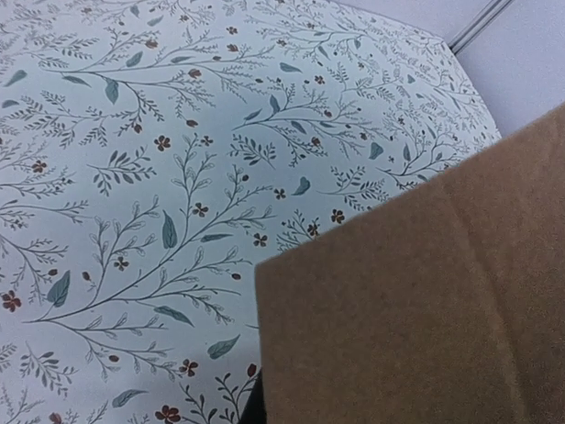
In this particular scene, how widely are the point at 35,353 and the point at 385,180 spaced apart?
1.377 ft

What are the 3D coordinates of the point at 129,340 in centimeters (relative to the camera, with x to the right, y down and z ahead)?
(-12.4, 10.5, 21.9)

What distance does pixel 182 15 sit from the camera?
1.190 ft

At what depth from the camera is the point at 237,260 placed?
27.8cm

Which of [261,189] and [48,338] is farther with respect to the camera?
[261,189]

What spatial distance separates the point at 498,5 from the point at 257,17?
2.107ft

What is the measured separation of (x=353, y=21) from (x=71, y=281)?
604mm

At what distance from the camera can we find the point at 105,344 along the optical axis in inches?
8.26

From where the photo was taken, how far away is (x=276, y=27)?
0.42 metres

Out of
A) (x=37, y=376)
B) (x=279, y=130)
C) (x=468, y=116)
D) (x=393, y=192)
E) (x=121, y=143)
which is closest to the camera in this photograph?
(x=37, y=376)

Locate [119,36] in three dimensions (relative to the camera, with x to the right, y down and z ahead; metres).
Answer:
(-0.205, -0.221, 0.315)

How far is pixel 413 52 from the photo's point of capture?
55.8cm

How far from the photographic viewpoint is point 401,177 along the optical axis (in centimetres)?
39.6

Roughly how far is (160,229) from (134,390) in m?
0.14

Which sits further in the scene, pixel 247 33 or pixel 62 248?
pixel 247 33

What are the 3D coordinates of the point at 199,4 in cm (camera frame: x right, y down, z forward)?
(-12.3, -30.8, 38.3)

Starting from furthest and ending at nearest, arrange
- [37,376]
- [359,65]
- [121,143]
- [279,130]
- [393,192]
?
[359,65] > [393,192] > [279,130] > [121,143] > [37,376]

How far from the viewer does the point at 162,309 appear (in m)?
0.24

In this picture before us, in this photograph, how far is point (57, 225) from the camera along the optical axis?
0.23m

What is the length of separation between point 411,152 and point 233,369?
367mm

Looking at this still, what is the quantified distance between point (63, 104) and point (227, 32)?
0.24 m

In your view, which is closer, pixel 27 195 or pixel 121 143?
pixel 27 195

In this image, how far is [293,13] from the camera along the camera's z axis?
0.45 m
